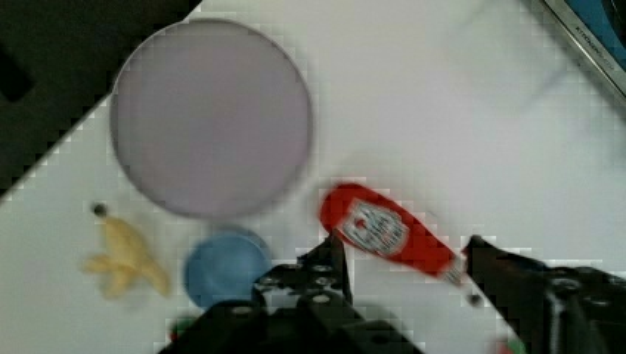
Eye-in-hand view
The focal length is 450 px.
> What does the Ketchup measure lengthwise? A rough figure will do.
Around 19 centimetres long.
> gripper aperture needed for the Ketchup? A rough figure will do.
Close to 7 centimetres.
